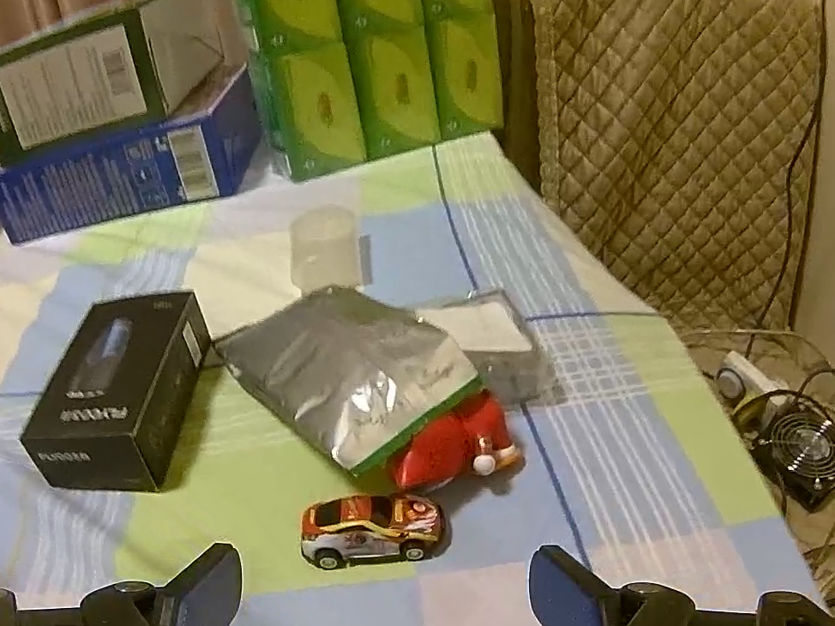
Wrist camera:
Which is wider when you consider the real objects, the foil pouch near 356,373 or the toy car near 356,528?
(A) the toy car
(B) the foil pouch
B
Moving the foil pouch horizontally to reach the black box near 104,424: right or left?
(A) right
(B) left
B
Which way, up or down in the image, would the foil pouch have to slide to end up at the blue box near 189,156?
(A) down
(B) up
B
Taking the blue box near 189,156 as the reference, is the black box near 104,424 farther or closer from the camera's point of view?
(A) closer
(B) farther
A
Against the blue box near 189,156, is the toy car down or up in the picture?
(A) up
(B) down
B
For the toy car near 356,528 to reach the location of the red plush toy near 471,435, what distances along the camera's left/right, up/down and forward/back are needed?
(A) 5.3 centimeters to the right, 4.0 centimeters up, 2.3 centimeters forward
(B) 5.3 centimeters to the left, 4.0 centimeters up, 2.3 centimeters forward
(C) 5.3 centimeters to the right, 4.0 centimeters down, 2.3 centimeters forward
(D) 5.3 centimeters to the left, 4.0 centimeters down, 2.3 centimeters forward
A
To be centred horizontally in the shot, must the blue box near 189,156 move to the right or to the left?
(A) left
(B) right
B
If the foil pouch is the reference, is the blue box near 189,156 farther from the camera or closer?
(A) farther
(B) closer
A
